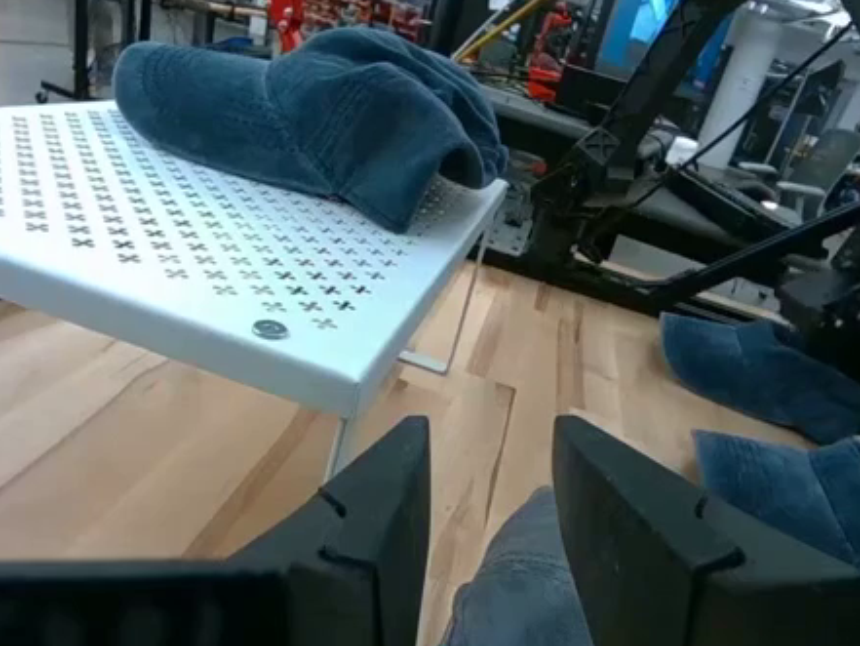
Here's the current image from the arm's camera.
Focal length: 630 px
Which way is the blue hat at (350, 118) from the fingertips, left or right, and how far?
0.051 m to the left
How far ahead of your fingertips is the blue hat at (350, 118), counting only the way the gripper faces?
about 0.214 m
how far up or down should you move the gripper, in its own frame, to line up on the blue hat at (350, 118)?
0.048 m up
